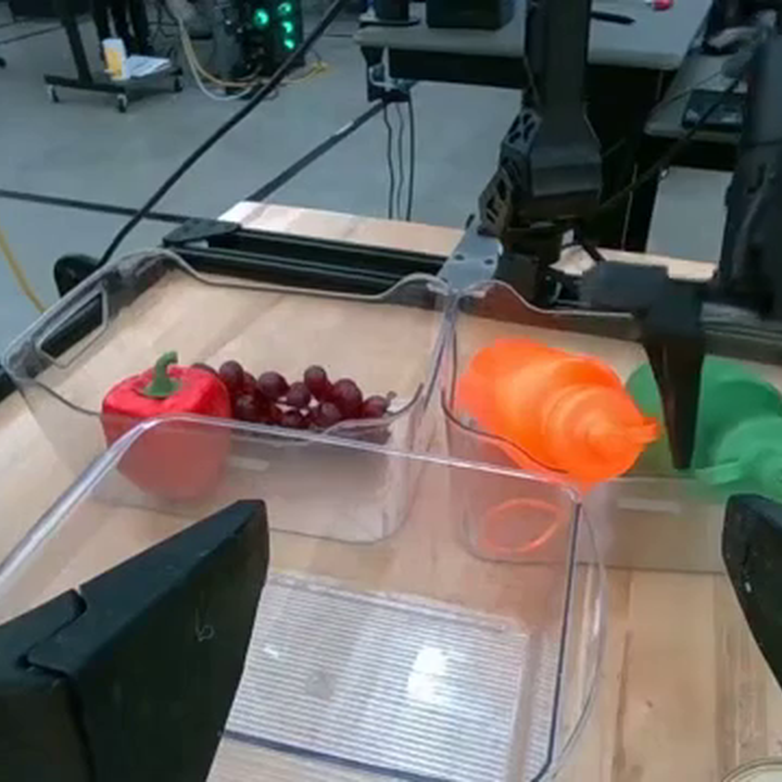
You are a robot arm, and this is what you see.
Query: Along the tool's pointing axis, how far past the tip is the container at (422, 654) in centimetres? Just the number.
Result: 21.3
Query: For the container at (422, 654), what's the left/right correction for the gripper in centimetres? Just the number. Positive means right.
Result: -1.6
Query: Align with the red pepper at (172, 463): left or right?
Result: left
Query: how far do the fingers have to go forward to get to the red pepper at (172, 463)
In centimetres, please. Just the number.
Result: 27.8
